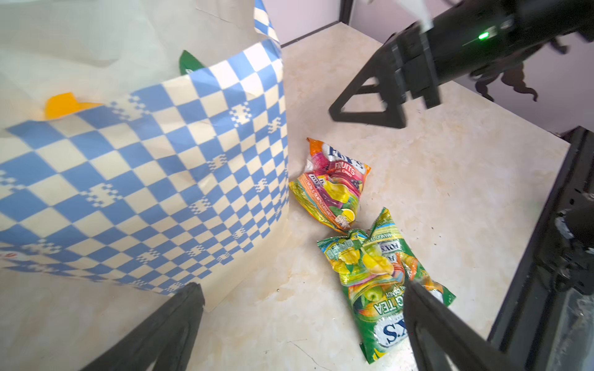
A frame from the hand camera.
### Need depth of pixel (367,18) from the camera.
approx. 73.9 centimeters

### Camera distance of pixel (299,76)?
approx. 56.0 centimeters

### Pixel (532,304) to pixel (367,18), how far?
approx. 83.1 centimeters

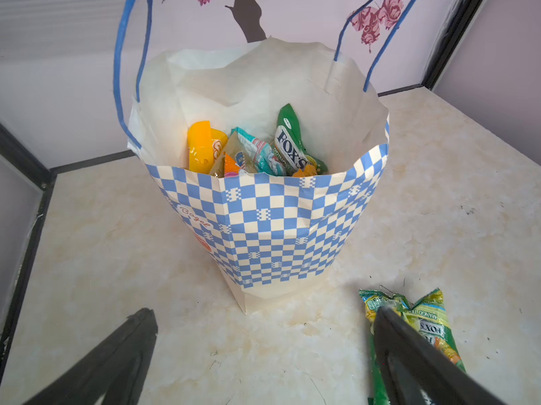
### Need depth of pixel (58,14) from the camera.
approx. 37.2 centimeters

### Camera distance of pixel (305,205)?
approx. 19.3 centimeters

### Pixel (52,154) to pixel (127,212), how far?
approx. 27.1 centimeters

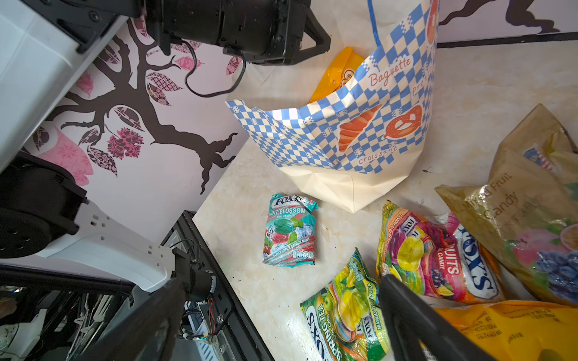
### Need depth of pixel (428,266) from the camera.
approx. 26.6 centimeters

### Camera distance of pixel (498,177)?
approx. 22.7 centimeters

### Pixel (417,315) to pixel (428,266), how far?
approx. 25.6 centimeters

